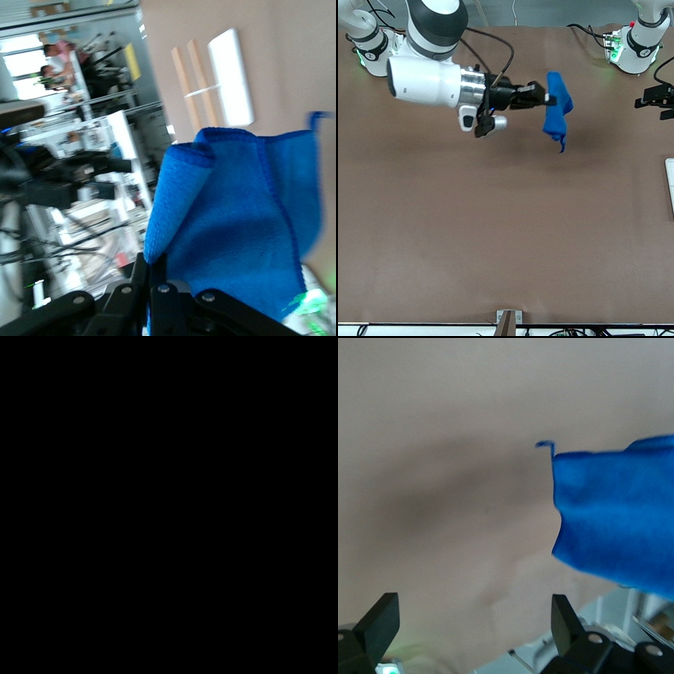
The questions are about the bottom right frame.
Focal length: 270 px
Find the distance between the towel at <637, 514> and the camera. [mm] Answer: 282 millimetres or so.
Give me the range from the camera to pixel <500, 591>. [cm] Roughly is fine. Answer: That's 74 centimetres.
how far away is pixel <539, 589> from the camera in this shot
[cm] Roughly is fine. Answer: Around 83 centimetres.
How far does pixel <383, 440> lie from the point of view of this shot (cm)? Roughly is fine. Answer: I'd say 46 centimetres.
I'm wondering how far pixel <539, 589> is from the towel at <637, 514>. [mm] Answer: roughly 600 millimetres
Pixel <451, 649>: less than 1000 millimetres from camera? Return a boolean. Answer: True
